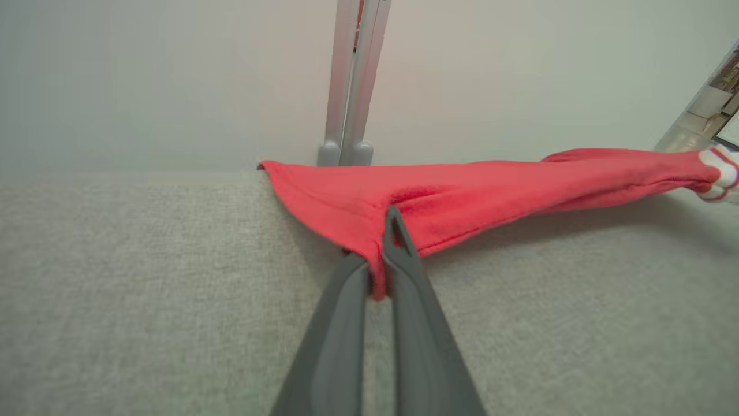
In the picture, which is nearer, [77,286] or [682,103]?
[77,286]

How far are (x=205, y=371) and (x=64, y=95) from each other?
0.47m

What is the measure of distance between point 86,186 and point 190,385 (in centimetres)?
14.5

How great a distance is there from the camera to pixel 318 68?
409 mm

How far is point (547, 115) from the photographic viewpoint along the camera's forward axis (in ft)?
1.91

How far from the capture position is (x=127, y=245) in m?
0.12

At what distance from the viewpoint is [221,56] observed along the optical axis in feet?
1.23

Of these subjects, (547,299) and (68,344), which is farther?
(547,299)

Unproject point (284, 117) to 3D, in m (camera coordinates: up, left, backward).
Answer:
(0.131, 0.136, -0.450)

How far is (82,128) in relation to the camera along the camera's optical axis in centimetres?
37.6

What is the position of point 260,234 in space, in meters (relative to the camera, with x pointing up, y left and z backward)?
(-0.018, 0.056, -0.144)

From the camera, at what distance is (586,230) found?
20.1 cm

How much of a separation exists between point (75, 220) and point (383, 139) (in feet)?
1.41

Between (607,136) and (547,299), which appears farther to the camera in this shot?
(607,136)

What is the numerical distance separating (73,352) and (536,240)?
228 millimetres

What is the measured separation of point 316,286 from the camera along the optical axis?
4.85 inches

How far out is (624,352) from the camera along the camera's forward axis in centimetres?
12.2

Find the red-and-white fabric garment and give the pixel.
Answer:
(490, 185)
